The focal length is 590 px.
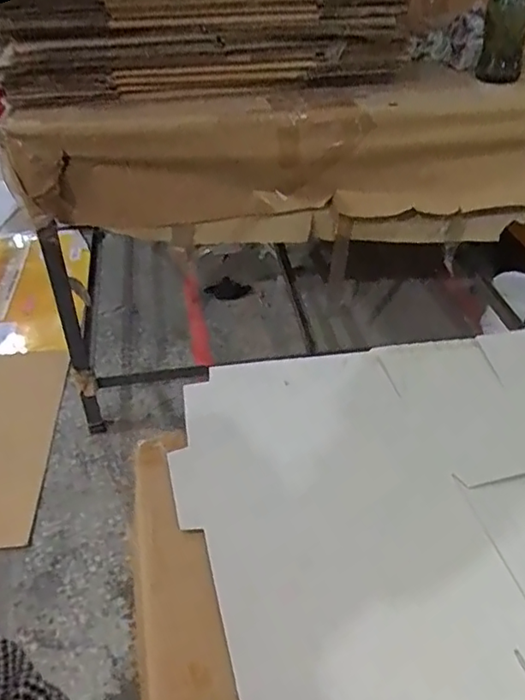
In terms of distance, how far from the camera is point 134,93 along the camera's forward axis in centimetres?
125.0

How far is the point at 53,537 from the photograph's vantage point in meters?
1.384

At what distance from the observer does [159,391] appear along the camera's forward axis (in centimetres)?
171.9

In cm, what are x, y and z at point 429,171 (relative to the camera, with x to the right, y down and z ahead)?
(34.2, -36.6, 119.1)

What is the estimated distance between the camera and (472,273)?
2038 mm

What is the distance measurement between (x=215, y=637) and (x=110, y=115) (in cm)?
96.6

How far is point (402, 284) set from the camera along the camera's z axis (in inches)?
84.22

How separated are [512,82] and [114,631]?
4.635ft

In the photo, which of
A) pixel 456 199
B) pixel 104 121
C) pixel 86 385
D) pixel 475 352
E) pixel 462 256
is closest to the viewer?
pixel 475 352

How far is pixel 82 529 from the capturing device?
1394 millimetres

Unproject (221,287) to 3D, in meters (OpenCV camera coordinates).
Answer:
(-0.153, -0.235, 2.177)

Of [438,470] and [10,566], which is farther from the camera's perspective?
[10,566]

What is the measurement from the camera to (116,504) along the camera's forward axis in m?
1.509

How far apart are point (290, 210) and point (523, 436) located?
2.578ft

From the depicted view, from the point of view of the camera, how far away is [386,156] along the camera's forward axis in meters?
1.140

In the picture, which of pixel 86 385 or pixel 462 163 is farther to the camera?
pixel 86 385

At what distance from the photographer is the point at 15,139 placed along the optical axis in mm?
1125

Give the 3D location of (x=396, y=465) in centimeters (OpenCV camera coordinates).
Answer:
(12.4, 10.6, 54.2)

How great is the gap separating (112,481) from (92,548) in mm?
189

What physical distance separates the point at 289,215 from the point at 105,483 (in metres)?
0.815

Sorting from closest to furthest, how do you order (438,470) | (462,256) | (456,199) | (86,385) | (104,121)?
(438,470)
(104,121)
(456,199)
(86,385)
(462,256)

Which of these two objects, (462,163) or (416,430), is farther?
(462,163)

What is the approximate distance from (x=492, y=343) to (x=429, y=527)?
272mm
